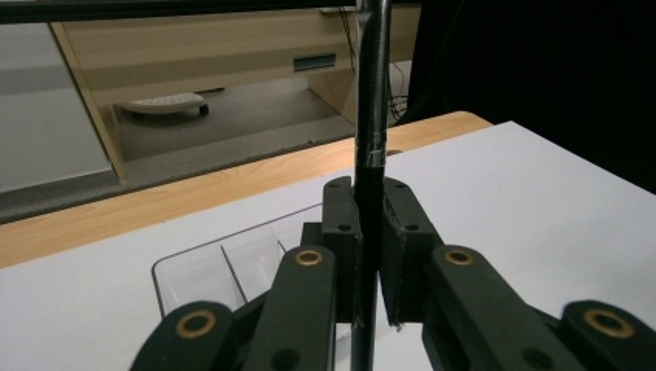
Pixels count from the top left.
[request] What distance separates pixel (274, 95) from the camera in inches? Just the number.
[reply] 83.2
[request] Quick one: depth of the pen at pixel (372, 93) in inches? Just the number.
[reply] 2.7
[request] how far away is pixel (157, 22) from the camera in this shot
Report lengths in inches. Just the number.
[reply] 44.9
[request] Of pixel (85, 300) and pixel (240, 258), which has the smaller depth?
[reply] pixel (240, 258)
[request] Tell me which of pixel (412, 90) and pixel (136, 84) sits nearer to the lens.
[reply] pixel (136, 84)
[request] I'd like the distance from the camera to pixel (45, 187). Report lengths in inches. Just the number.
[reply] 49.2
